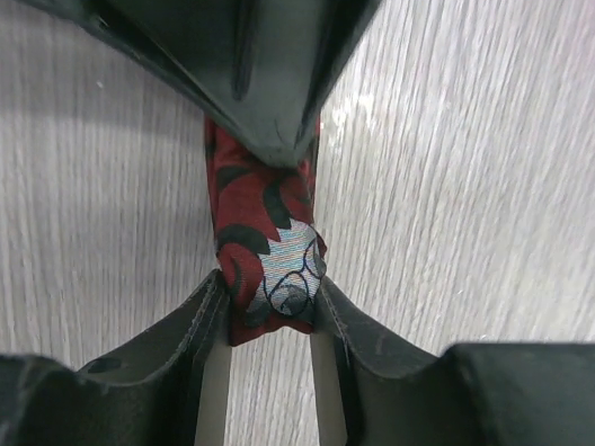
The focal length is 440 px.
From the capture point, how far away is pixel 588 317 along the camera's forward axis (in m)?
0.206

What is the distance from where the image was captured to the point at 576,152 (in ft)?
0.599

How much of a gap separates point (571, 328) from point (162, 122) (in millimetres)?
200

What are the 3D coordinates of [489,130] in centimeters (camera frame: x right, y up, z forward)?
(7.5, 3.6, 17.5)

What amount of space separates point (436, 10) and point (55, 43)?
133mm

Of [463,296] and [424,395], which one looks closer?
[424,395]

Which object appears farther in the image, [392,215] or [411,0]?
[392,215]

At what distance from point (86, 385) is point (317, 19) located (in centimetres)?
9.0

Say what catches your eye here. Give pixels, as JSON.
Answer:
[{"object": "folded maroon tie", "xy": [263, 221]}]

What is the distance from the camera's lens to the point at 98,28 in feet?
0.297

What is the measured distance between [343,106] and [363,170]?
1.01 inches

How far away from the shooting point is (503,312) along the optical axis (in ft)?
0.652

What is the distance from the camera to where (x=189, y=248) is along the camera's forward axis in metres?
0.171

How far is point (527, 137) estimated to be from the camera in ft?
0.584

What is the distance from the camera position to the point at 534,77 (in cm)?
17.2

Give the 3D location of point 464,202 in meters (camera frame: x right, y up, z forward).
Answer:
(0.068, 0.008, 0.182)

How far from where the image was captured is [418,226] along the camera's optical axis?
18.2 cm

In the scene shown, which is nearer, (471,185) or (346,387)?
(346,387)
